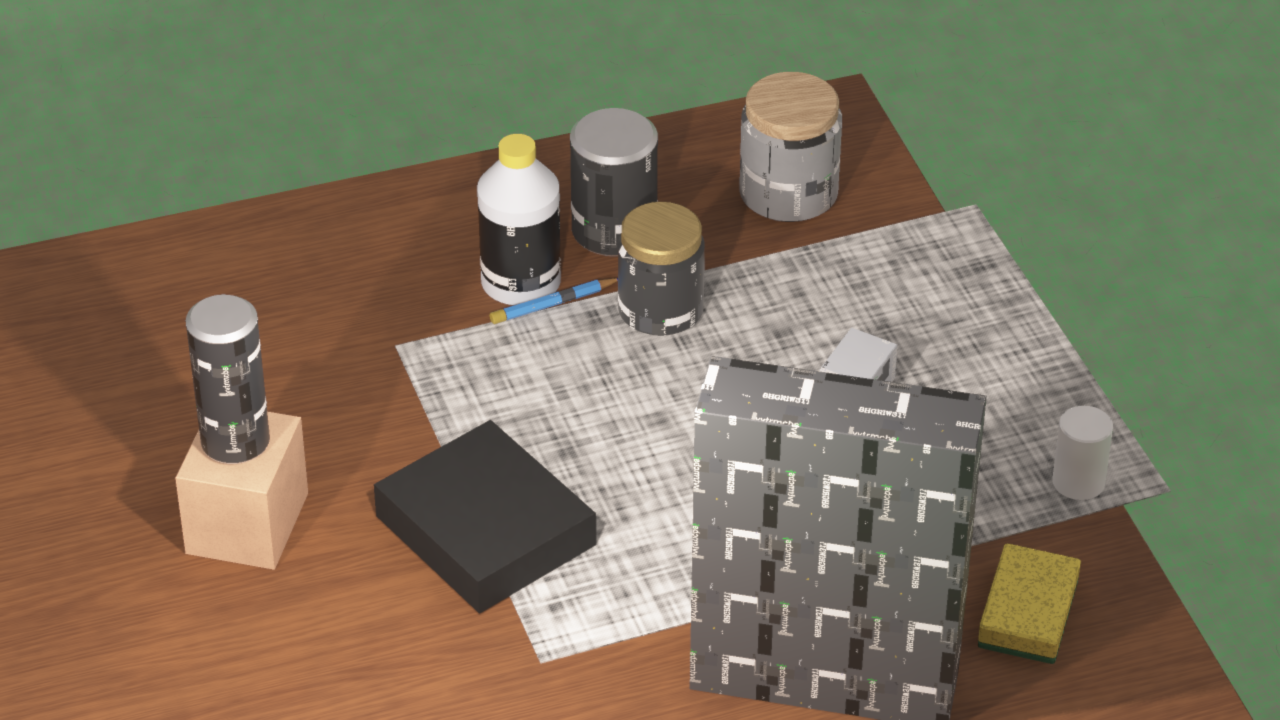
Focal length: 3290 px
the jar at (661, 269) z distance from camera: 2.69 meters
the box at (485, 515) z-depth: 2.54 meters
range to pixel (999, 571): 2.52 meters
est. distance the box at (485, 515) to pixel (263, 540): 0.17 meters
the pencil at (550, 300) z-depth: 2.77 meters
